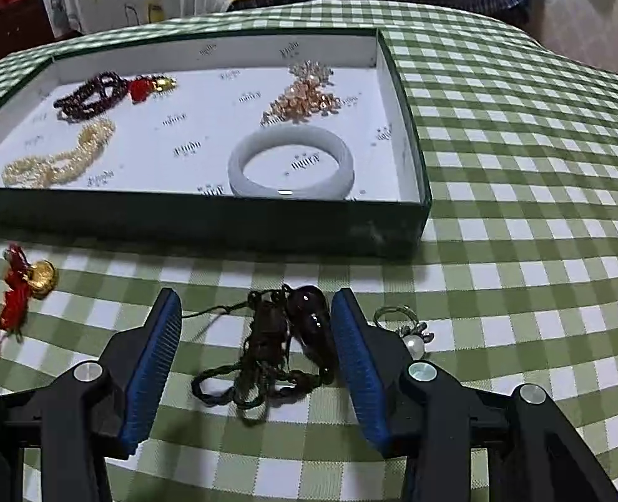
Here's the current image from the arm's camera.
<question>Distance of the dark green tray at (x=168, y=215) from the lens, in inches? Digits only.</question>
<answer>6.4</answer>
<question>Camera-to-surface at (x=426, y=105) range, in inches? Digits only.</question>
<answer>10.5</answer>
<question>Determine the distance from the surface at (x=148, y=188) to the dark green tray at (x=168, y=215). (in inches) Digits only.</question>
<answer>2.3</answer>
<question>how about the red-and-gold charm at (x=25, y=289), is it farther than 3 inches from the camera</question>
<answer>Yes</answer>
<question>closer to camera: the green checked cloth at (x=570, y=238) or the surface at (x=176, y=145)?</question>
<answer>green checked cloth at (x=570, y=238)</answer>
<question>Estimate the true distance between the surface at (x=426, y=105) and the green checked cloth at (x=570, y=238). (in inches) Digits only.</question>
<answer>5.8</answer>
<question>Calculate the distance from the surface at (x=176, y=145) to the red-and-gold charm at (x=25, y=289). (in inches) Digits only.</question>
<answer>5.3</answer>
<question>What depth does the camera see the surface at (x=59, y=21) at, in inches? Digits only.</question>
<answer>67.0</answer>
